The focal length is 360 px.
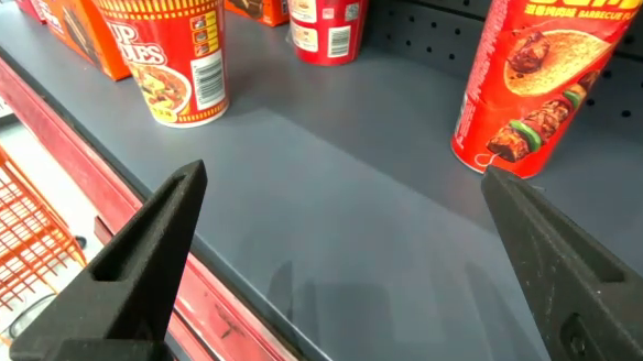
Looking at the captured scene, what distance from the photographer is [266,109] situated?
31.9 cm

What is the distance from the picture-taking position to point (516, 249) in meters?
0.104

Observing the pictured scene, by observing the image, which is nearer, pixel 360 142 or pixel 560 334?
pixel 560 334

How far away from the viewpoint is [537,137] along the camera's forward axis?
0.229m

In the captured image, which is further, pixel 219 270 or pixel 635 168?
pixel 635 168

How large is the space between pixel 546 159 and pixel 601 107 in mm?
111

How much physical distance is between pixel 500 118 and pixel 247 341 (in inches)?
7.99

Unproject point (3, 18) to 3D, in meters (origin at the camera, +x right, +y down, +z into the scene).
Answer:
(-0.424, -0.217, 0.479)

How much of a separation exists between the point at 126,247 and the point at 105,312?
0.022 m

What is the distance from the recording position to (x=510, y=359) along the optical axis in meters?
0.166

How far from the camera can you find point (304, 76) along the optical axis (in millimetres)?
361

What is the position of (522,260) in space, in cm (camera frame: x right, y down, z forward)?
(5.7, 2.3, 10.1)

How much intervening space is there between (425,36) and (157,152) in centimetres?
29.6

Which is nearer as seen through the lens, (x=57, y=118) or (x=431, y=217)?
(x=431, y=217)

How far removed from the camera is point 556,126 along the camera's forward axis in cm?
22.3

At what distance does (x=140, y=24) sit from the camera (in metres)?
0.231

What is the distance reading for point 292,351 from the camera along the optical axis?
16.8 centimetres
